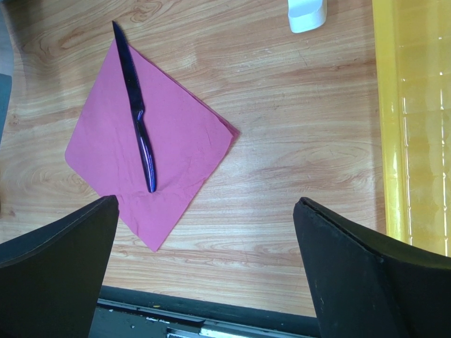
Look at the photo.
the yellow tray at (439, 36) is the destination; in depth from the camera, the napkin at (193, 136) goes closer
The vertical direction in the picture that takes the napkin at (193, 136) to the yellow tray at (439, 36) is up.
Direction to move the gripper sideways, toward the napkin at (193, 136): left.
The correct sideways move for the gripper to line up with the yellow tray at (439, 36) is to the right.
